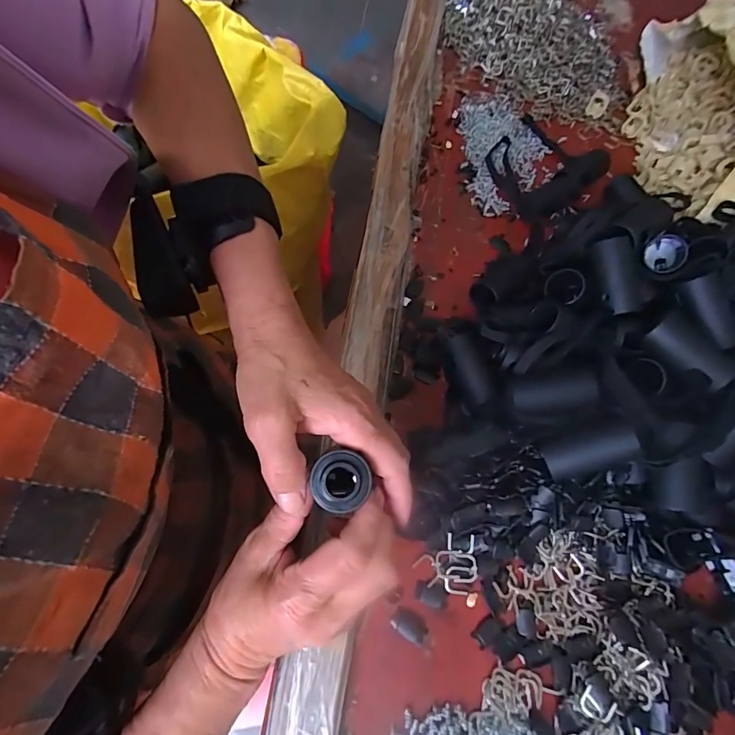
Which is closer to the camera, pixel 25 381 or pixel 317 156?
pixel 25 381

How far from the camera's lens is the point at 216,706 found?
0.720ft

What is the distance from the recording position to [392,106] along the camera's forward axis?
50.6cm

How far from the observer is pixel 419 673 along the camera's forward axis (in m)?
0.285

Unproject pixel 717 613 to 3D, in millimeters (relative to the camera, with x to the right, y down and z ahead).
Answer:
(251, 176, 310)

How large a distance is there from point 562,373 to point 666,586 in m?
0.171

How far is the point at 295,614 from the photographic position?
199mm

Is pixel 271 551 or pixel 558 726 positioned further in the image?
pixel 558 726

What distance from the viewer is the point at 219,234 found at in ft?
0.778

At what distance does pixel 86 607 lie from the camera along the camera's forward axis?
15.7cm

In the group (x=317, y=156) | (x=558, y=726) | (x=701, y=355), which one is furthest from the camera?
(x=317, y=156)

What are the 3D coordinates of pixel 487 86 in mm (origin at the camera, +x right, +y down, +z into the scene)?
(155, -364, 560)

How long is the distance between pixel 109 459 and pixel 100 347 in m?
0.043

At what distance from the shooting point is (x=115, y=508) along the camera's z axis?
0.163 meters

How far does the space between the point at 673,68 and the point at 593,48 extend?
10.7 centimetres

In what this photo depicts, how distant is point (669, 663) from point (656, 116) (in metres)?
0.586

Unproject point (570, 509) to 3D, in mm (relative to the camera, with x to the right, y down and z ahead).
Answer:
(149, 104, 318)

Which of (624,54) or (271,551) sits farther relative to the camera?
(624,54)

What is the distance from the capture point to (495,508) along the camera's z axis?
31.5 centimetres

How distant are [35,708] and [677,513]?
377mm

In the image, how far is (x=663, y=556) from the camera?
316mm

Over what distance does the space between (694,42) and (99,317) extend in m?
0.774

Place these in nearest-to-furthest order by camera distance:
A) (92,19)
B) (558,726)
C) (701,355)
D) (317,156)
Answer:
(92,19) → (558,726) → (701,355) → (317,156)
